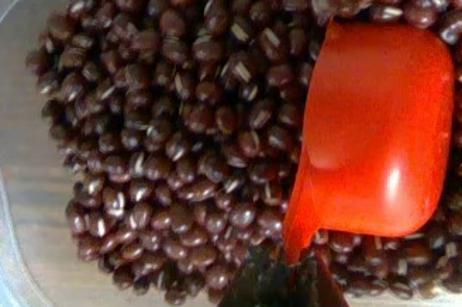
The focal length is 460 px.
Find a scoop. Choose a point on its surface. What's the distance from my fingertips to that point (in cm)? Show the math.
Where the fingertips would meet: pixel (289, 272), depth: about 9.5 cm
Scoop: pixel (381, 96), depth: about 10.5 cm
Ahead = object depth - fingertip depth = 10.5 - 9.5 = 1.0 cm
Right of the fingertips: about 2.1 cm
Down from the fingertips: about -3.7 cm
Straight-line distance = sqrt(ahead^2 + right^2 + down^2) = sqrt(1.0^2 + 2.1^2 + (-3.7)^2) = 4.4 cm
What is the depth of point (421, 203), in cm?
10.8
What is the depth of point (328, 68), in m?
0.107
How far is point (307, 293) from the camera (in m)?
0.072
